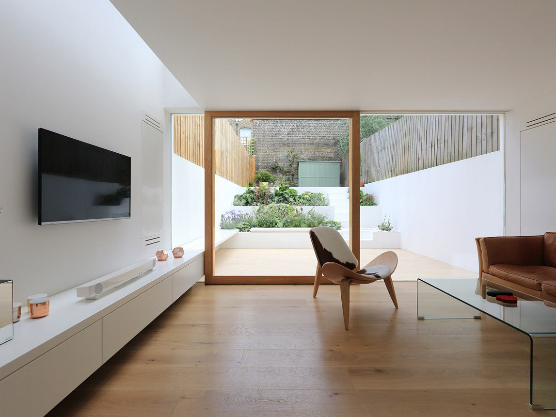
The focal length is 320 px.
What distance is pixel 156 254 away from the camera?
363 centimetres

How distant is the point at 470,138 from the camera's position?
16.4 ft

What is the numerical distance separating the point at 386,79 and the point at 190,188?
2.99 m

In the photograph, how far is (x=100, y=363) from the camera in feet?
6.10

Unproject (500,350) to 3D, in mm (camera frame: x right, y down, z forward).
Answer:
(1676, 1071, 2427)

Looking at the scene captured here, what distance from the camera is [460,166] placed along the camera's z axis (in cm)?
515

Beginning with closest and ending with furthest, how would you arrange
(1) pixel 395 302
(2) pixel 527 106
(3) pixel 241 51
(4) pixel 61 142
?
(4) pixel 61 142 → (3) pixel 241 51 → (1) pixel 395 302 → (2) pixel 527 106

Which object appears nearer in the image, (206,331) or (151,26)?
(151,26)

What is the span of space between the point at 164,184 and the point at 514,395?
165 inches

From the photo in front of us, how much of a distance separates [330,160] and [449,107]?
5.65 feet

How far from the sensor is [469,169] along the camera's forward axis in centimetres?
496

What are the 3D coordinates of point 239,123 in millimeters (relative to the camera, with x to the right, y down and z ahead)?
(-550, -1219, 4569)

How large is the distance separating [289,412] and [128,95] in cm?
330

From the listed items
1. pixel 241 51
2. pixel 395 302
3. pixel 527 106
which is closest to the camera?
pixel 241 51

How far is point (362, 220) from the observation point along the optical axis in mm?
5511

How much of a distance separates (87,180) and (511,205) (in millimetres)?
5075

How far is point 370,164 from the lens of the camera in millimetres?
5082

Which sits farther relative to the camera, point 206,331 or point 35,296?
point 206,331

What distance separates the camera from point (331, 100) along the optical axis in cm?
400

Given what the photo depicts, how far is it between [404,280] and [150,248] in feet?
11.6

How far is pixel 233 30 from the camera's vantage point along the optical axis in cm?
241

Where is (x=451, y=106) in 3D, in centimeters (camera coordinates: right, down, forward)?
(233, -136, 431)

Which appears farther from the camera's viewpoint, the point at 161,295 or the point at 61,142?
the point at 161,295
